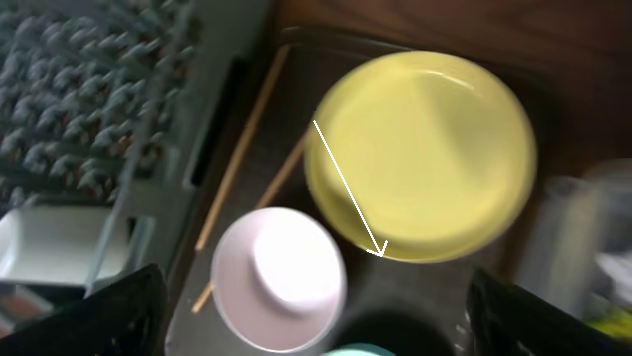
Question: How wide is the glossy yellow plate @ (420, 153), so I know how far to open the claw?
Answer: ~20.0 cm

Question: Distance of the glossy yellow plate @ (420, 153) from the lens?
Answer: ~29.6 cm

